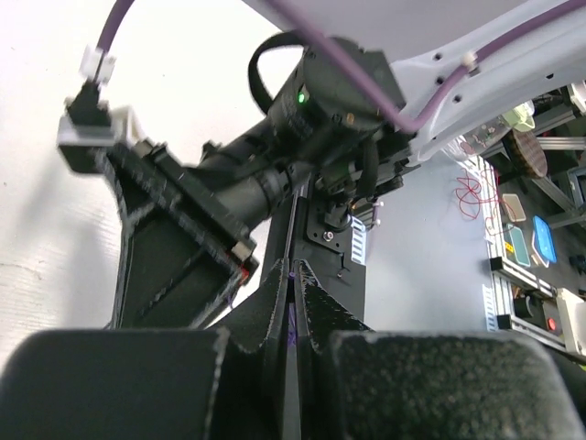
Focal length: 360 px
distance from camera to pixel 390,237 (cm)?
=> 60.1 centimetres or so.
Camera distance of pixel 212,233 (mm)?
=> Roughly 187 millimetres from the viewpoint.
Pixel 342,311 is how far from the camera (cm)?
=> That's 9.1 centimetres.
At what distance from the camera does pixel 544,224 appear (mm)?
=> Roughly 3360 millimetres.
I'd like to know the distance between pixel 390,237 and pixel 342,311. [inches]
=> It comes to 20.9 inches.
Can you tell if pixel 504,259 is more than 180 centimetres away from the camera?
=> No.
